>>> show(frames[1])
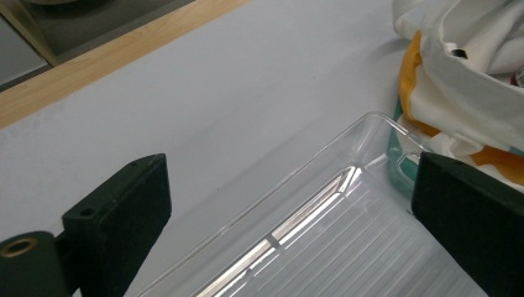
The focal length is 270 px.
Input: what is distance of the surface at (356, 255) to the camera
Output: 209 millimeters.
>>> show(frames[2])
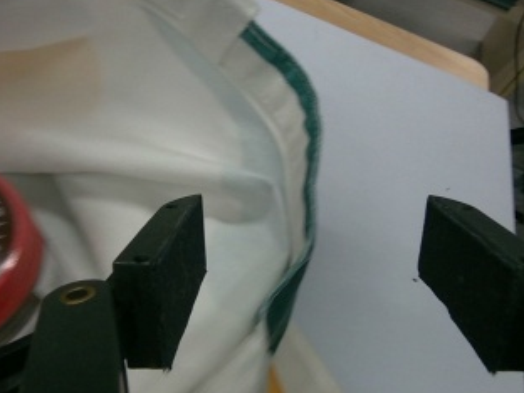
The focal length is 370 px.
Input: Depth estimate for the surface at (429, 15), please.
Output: 1711 millimeters.
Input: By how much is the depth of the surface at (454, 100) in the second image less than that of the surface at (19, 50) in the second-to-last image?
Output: 743 millimeters.
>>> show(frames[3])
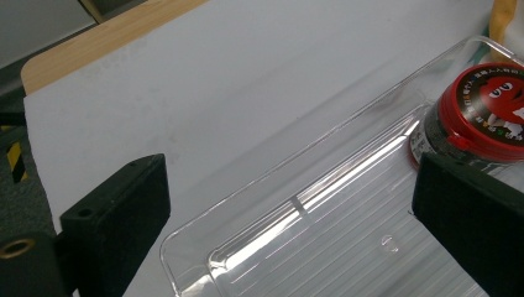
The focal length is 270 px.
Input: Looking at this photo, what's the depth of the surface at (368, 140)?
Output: 243 millimeters.
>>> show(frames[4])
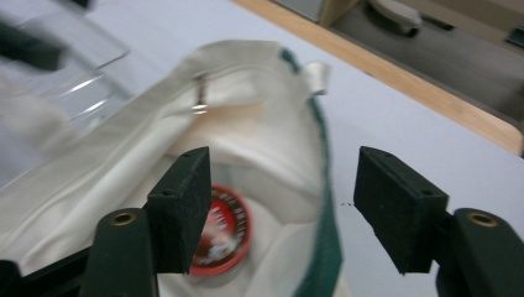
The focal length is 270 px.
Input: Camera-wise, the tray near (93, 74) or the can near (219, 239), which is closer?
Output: The can.
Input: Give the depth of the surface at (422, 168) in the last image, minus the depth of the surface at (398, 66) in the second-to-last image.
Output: 55 millimeters.
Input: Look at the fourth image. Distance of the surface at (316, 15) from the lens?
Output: 1485 millimeters.
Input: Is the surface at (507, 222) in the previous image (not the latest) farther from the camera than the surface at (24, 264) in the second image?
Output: No.
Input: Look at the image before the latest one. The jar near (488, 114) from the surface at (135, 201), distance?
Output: 191 millimeters.
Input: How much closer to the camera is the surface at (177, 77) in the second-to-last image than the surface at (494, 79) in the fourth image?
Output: 1190 millimeters.
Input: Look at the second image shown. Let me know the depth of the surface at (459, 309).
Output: 81 millimeters.
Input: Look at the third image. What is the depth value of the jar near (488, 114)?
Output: 156 millimeters.
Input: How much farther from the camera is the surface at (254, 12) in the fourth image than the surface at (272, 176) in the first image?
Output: 278 millimeters.
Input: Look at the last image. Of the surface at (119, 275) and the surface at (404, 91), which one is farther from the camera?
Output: The surface at (404, 91).
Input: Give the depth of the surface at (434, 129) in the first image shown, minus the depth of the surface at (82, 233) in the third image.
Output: 179 millimeters.
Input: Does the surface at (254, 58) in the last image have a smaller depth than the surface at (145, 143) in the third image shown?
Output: Yes.
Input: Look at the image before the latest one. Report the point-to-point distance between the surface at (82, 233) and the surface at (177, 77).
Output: 268 millimeters.
